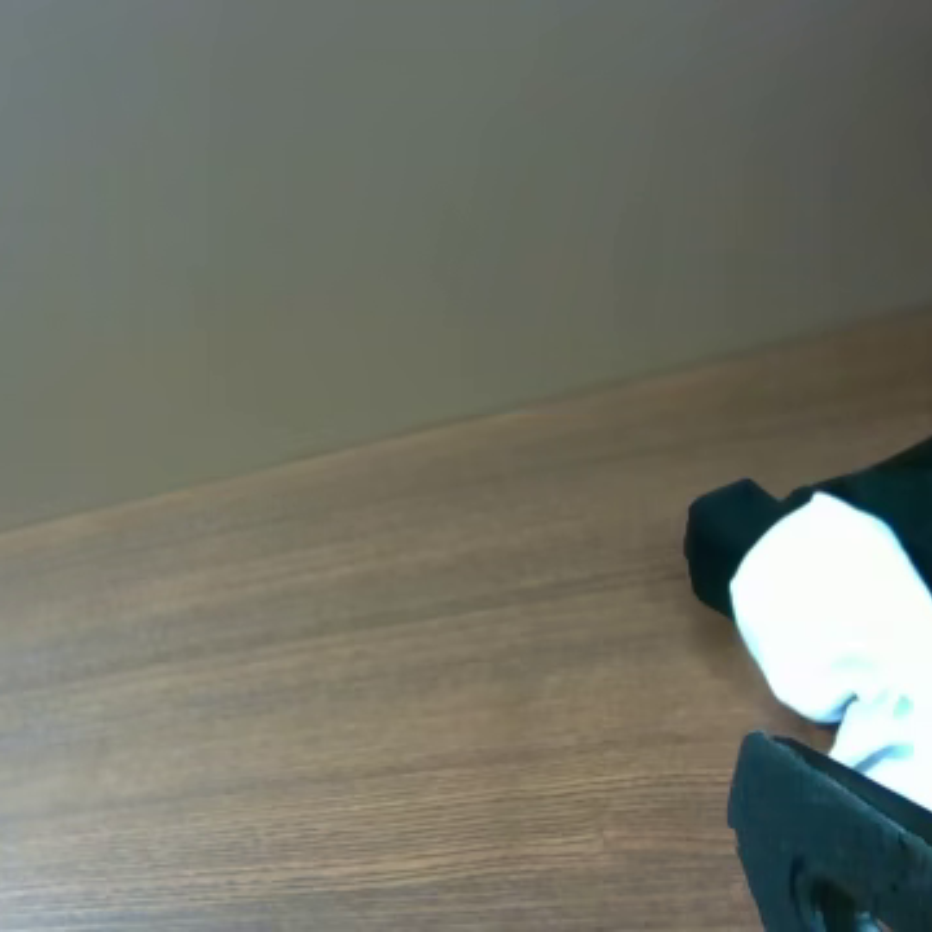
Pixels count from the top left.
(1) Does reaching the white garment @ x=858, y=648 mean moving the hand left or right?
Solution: Right, as far as I can tell.
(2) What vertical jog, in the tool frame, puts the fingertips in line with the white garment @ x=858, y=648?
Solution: Move 10.7 centimetres down.
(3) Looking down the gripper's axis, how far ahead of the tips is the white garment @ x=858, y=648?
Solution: 16.5 centimetres along the approach axis.
